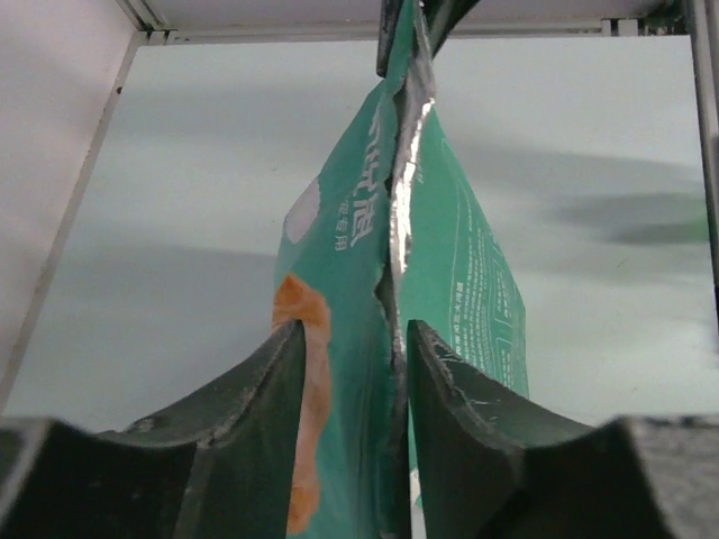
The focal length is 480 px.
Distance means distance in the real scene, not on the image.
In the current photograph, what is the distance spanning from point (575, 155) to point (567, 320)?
183 millimetres

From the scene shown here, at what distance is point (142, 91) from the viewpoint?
657 millimetres

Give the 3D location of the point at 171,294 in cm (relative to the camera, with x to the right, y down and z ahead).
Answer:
(-21.0, 2.8, 53.8)

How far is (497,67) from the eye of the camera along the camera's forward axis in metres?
0.57

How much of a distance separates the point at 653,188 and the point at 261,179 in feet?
1.39

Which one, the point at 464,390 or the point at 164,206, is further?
the point at 164,206

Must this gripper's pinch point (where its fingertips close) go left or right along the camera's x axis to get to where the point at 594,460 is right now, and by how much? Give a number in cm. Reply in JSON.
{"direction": "right", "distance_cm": 2.1}

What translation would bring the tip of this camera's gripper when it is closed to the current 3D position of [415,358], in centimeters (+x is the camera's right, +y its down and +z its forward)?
(1.7, 0.4, -2.7)

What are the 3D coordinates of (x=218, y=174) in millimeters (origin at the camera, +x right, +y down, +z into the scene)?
(-171, -115, 585)

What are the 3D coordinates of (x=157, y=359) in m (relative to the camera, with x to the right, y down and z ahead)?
(-0.215, 0.097, 0.513)

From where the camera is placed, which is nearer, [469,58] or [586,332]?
[586,332]

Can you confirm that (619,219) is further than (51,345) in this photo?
No

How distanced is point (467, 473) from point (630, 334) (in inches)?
17.58

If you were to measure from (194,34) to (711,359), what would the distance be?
748 mm

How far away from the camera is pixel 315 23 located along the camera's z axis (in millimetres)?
670

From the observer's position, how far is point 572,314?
1.501 feet

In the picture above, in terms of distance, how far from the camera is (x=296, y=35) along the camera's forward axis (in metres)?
0.67

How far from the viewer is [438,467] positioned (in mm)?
88

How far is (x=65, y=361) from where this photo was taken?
53.2 centimetres

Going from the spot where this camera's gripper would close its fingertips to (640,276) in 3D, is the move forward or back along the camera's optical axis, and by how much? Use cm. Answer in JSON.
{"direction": "forward", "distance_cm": 31.0}

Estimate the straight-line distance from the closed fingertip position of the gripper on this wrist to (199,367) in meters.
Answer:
0.40

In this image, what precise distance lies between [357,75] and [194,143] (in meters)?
0.22

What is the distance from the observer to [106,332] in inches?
21.07

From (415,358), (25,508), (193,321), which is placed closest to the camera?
(25,508)

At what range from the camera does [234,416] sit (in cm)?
7.7

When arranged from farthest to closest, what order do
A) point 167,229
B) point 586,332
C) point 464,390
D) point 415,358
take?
point 167,229 → point 586,332 → point 415,358 → point 464,390

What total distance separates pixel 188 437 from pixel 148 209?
57.9cm
